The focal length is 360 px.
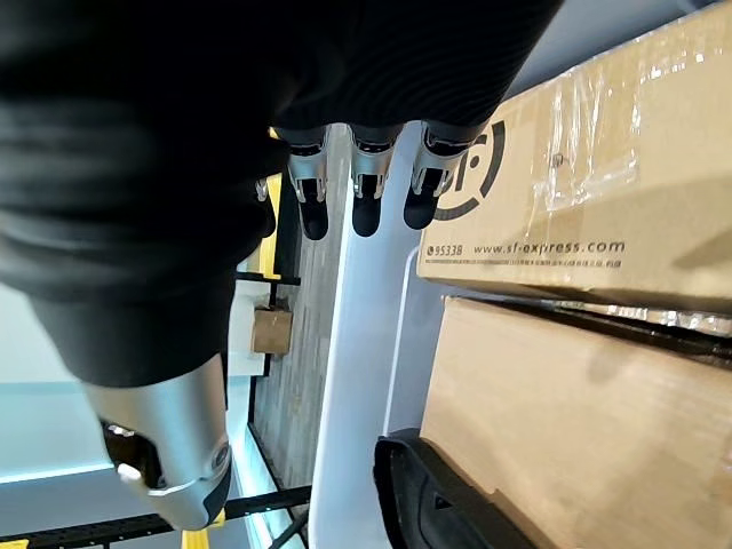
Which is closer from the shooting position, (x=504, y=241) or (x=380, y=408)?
(x=504, y=241)

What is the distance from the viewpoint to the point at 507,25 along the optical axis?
6.5 centimetres

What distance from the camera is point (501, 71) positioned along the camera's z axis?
7.6 cm

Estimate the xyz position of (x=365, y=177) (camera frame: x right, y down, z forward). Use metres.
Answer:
(0.007, -0.048, 0.151)

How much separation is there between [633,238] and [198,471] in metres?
0.238

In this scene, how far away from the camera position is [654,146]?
0.644ft

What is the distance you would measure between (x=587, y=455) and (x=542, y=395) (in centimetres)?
4.5

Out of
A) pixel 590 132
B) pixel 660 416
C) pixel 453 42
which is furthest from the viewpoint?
pixel 590 132

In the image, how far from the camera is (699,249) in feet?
0.583

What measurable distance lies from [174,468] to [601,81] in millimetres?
293

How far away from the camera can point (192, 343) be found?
0.205ft

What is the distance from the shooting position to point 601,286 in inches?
8.45

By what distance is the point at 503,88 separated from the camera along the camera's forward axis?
0.083m

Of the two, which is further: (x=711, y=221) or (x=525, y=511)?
(x=525, y=511)

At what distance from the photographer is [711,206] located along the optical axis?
6.87 inches

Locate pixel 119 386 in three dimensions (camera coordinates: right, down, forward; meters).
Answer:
(-0.038, 0.016, 0.061)

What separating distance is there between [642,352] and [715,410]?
41 mm

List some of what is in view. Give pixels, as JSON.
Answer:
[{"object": "printed box", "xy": [595, 196]}]
